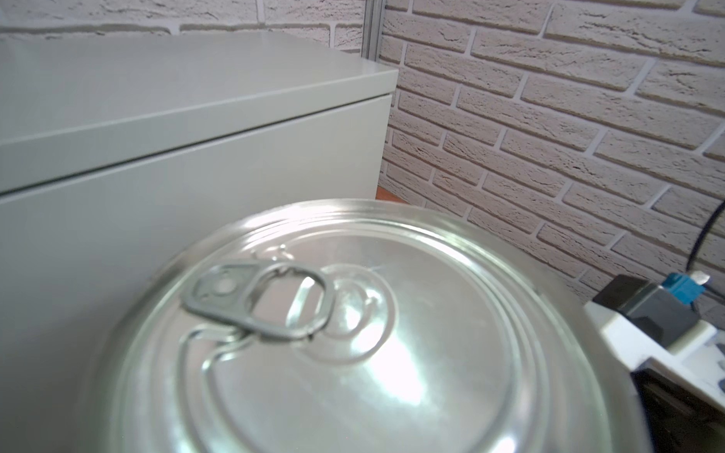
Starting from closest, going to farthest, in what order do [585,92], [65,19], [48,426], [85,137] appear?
[85,137]
[48,426]
[65,19]
[585,92]

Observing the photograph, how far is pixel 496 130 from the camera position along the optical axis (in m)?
0.56

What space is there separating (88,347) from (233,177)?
5.82 inches

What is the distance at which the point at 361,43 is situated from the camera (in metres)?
0.66

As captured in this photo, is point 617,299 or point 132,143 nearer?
point 132,143

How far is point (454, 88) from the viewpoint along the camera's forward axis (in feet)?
1.91

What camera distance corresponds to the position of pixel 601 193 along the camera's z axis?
49.1 cm

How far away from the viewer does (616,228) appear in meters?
0.50

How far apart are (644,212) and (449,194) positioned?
0.35m

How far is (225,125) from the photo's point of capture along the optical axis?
0.17 metres

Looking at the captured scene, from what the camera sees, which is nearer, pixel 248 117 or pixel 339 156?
pixel 248 117

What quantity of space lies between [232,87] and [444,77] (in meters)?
0.53

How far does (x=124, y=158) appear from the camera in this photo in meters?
0.14

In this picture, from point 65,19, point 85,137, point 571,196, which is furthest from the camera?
point 571,196

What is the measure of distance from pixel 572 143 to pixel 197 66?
0.58 metres

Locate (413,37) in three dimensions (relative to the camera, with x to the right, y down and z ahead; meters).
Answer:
(0.112, -0.388, 0.595)

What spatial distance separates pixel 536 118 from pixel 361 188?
15.57 inches

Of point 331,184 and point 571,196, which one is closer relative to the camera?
point 331,184

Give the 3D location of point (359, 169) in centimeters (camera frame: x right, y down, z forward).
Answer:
(-0.5, -6.2, 31.2)

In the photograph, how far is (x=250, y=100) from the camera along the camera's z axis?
0.18 m

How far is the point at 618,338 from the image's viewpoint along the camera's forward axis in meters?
0.15

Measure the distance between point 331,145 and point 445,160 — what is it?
1.559 feet

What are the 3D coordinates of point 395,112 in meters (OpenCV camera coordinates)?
(0.085, -0.277, 0.700)
